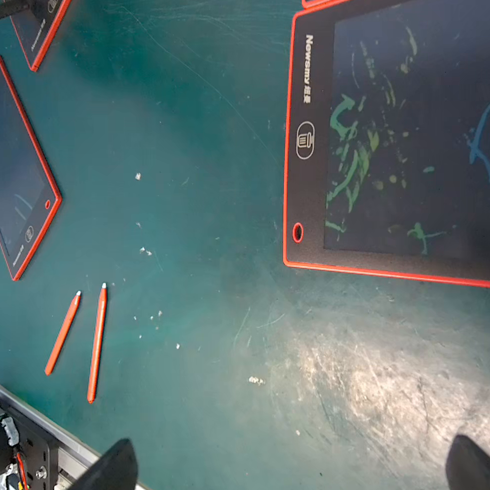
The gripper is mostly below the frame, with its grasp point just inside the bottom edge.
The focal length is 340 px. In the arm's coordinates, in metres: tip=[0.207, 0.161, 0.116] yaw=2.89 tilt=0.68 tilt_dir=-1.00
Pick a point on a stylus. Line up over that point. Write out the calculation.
Stylus: pixel (75, 303)
Spot straight below the gripper: (394, 366)
Error right in the image ≈ -0.323 m
Error up in the image ≈ 0.014 m
Image right, in the arm's axes = (cos(yaw), sin(yaw)) = (cos(2.89), sin(2.89)) = (-0.969, 0.249)
Image up, in the arm's axes = (-sin(yaw), cos(yaw)) = (-0.249, -0.969)
Move = error right · image right + error up · image up = -0.323 · (-0.969, 0.249) + 0.014 · (-0.249, -0.969) = (0.310, -0.094) m
Goal = tip + move = (0.207, 0.161) + (0.310, -0.094) = (0.517, 0.067) m
Length of the move = √(0.310² + (-0.094)²) = 0.324 m
Lined up before the move (within 0.02 m)? 0.324 ≥ 0.02, so no
